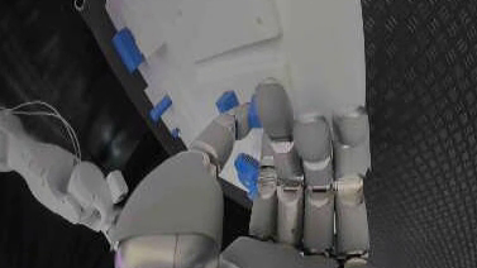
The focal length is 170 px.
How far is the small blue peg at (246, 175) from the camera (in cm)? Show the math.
Real span ≈ 5.0 cm
Endpoints: (246, 153), (246, 191)
Apparent span = 191 − 153 = 38 px
Distance from the camera = focal length × real span / apparent span = 170 × 5.0 / 38 = 22.4 cm
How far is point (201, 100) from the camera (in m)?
0.214
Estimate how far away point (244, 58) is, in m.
0.135
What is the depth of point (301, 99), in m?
0.125
